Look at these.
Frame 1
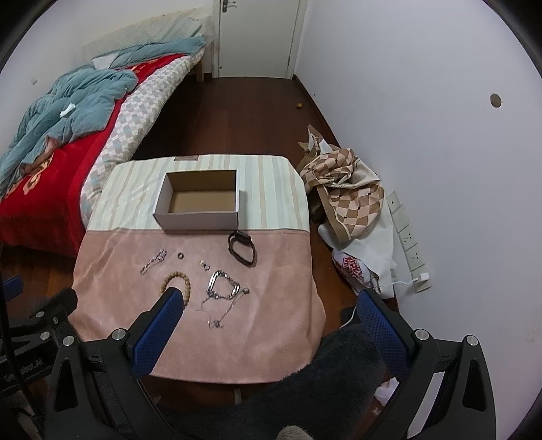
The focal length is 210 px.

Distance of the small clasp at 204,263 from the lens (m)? 0.411 meters.
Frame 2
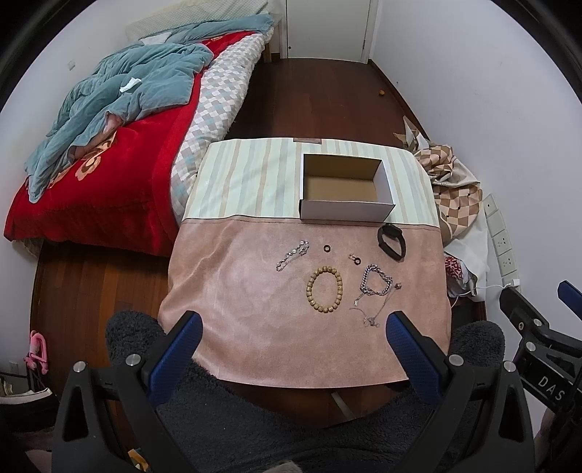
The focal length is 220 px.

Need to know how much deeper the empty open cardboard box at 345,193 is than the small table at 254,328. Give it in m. 0.105 meters behind.
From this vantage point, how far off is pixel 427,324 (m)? 0.358 meters.
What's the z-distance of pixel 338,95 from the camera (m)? Depth: 1.370 meters.
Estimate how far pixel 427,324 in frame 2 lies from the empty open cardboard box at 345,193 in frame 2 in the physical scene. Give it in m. 0.324 meters or so.
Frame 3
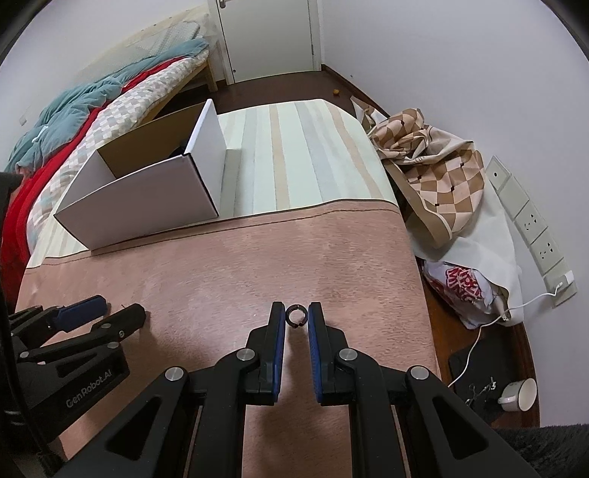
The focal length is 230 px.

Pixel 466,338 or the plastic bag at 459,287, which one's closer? The plastic bag at 459,287 is in front.
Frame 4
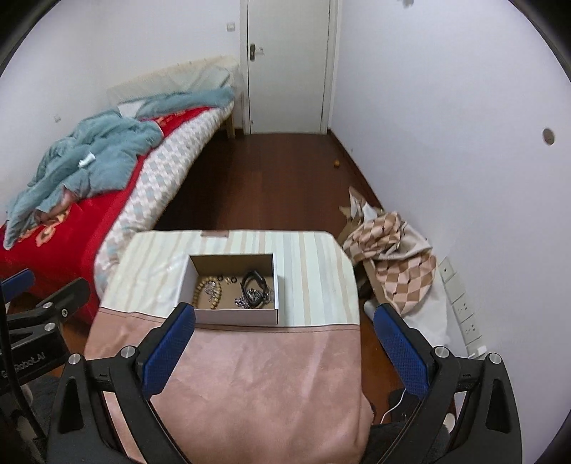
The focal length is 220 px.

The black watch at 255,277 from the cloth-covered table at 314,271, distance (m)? Just about 0.129 meters.
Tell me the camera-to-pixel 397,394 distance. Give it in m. Approximately 0.608 meters.
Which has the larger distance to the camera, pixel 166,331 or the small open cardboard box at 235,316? I think the small open cardboard box at 235,316.
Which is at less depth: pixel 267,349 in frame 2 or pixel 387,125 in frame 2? Pixel 267,349 in frame 2 is closer.
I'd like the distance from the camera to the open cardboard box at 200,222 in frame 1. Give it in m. Roughly 0.420 meters from the viewpoint.
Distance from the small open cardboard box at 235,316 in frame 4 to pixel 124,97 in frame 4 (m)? ~2.654 meters
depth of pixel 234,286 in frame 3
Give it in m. Pixel 234,286 in frame 3 sits about 0.157 meters away.
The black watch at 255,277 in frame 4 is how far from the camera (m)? About 0.440 meters from the camera.
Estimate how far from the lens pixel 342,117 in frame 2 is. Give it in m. Around 1.254 meters.
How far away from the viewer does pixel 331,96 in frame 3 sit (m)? The depth is 1.399 meters.
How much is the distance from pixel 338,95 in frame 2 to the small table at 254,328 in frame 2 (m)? That's roughly 1.678 meters.
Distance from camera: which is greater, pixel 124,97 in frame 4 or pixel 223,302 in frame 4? I think pixel 124,97 in frame 4.
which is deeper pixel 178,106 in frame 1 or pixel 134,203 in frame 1 Looks like pixel 178,106 in frame 1.
